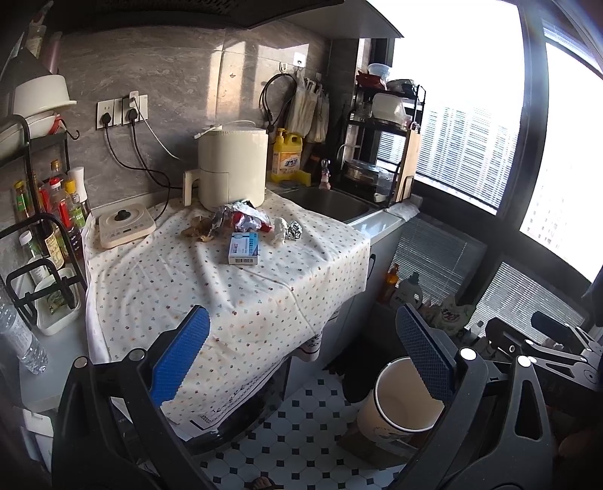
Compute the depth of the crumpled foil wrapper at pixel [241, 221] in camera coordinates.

Approximately 538mm.

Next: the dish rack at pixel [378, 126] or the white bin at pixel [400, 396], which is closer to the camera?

Should be the white bin.

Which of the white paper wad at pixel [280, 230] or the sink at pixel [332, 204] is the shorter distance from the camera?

The white paper wad is the nearer one.

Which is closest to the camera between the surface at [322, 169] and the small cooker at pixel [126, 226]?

the small cooker at pixel [126, 226]

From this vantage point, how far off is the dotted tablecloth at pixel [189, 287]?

Estimated at 407mm.

